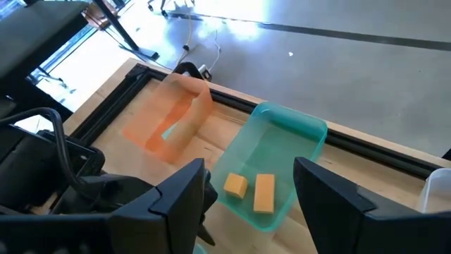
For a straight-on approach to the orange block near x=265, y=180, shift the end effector 1.9 inches right and 6.4 inches down.
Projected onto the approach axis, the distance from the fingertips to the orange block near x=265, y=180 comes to 9.2 inches.
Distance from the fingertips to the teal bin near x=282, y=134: 13.3 inches.
